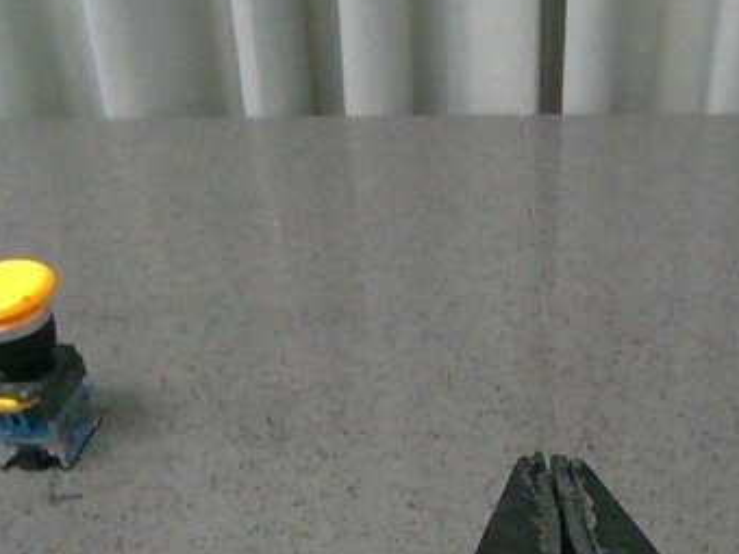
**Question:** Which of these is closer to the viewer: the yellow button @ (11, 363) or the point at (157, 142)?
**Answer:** yellow button @ (11, 363)

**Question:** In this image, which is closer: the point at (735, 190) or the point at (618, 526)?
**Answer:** point at (618, 526)

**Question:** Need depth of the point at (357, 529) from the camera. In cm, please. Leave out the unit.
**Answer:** 31.0

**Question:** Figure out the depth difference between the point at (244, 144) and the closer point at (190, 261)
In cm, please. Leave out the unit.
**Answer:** 15.9

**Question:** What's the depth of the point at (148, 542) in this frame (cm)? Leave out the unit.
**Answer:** 31.3

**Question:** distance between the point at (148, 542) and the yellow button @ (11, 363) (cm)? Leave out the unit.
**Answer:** 8.2

